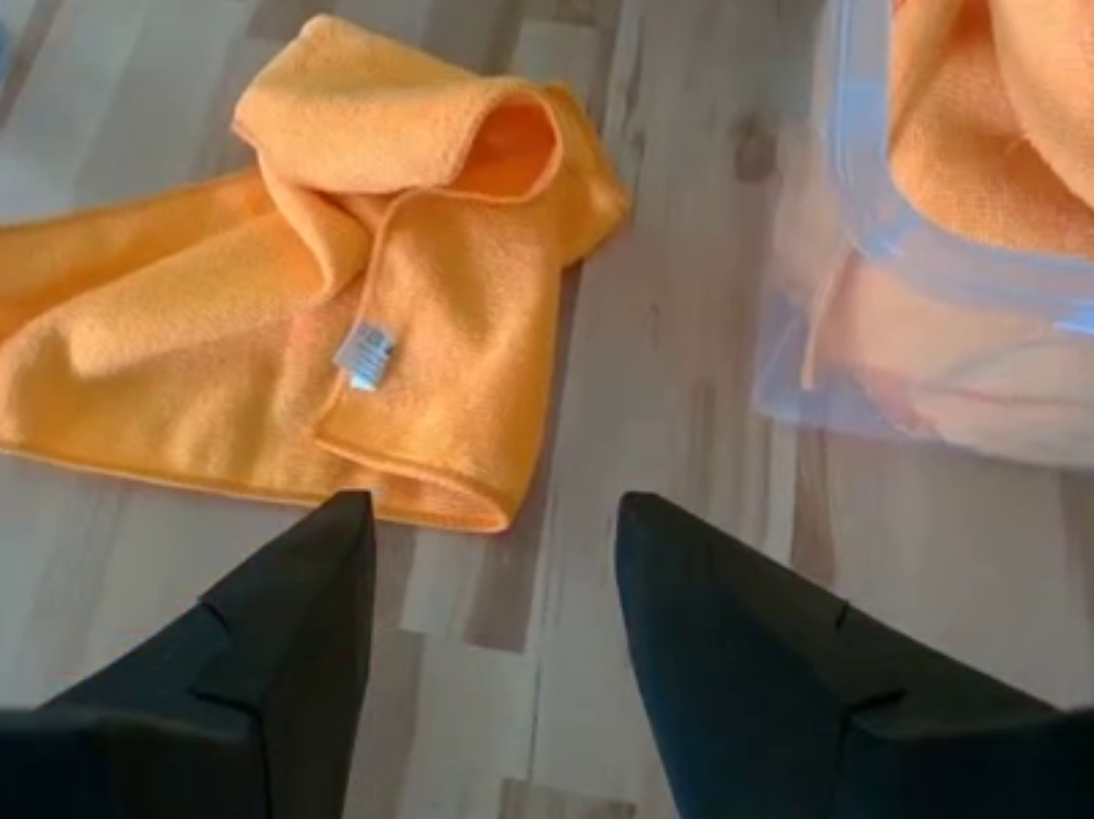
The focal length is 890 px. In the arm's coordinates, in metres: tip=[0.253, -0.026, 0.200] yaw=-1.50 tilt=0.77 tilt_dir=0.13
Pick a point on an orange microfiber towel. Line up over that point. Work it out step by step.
Orange microfiber towel: at (132, 326)
Where the gripper would land: (498, 691)
Error right in the image: about -0.133 m
Error up in the image: about 0.130 m
Image right, in the arm's axes = (cos(yaw), sin(yaw)) = (cos(-1.50), sin(-1.50)) = (0.071, -0.997)
Image up, in the arm's axes = (-sin(yaw), cos(yaw)) = (0.997, 0.071)
Move = error right * image right + error up * image up = -0.133 * (0.071, -0.997) + 0.130 * (0.997, 0.071) = (0.120, 0.142) m
Goal = tip + move = (0.253, -0.026) + (0.120, 0.142) = (0.373, 0.116) m
Length of the move = sqrt(0.120^2 + 0.142^2) = 0.186 m
Lined up already (within 0.02 m)? 0.186 >= 0.02, so no
